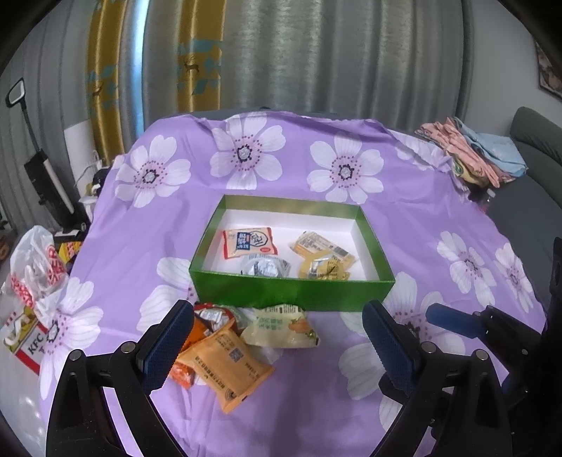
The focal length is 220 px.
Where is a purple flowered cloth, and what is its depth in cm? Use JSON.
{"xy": [439, 218], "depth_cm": 53.7}
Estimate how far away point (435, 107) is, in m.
0.87
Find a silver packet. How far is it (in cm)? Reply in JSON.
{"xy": [265, 266], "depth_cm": 30.5}
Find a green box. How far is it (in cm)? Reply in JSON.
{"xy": [292, 294], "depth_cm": 27.2}
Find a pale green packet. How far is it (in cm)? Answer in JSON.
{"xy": [281, 327], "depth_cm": 24.6}
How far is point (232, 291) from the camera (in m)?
0.27
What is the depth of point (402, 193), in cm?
57.2
